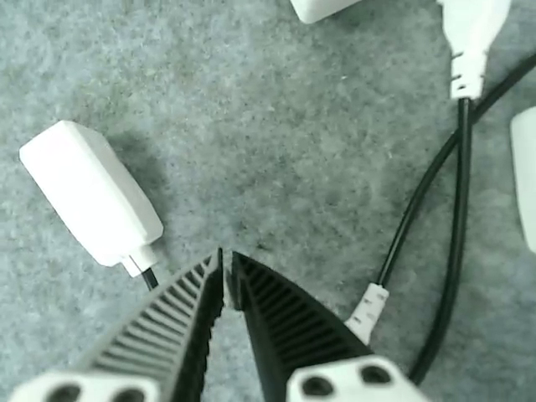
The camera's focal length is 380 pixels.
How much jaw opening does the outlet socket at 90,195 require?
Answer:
0.029 m
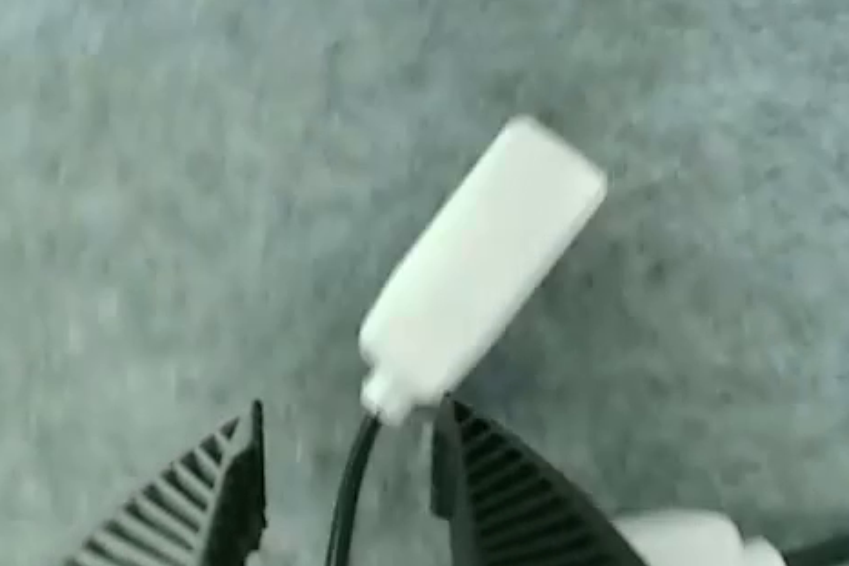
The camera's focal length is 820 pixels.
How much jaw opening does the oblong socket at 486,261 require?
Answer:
0.021 m
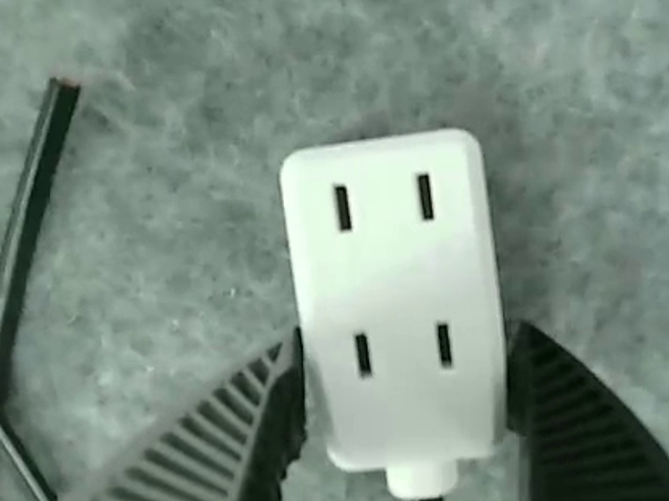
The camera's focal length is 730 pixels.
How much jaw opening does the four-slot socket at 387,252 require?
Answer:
0.029 m
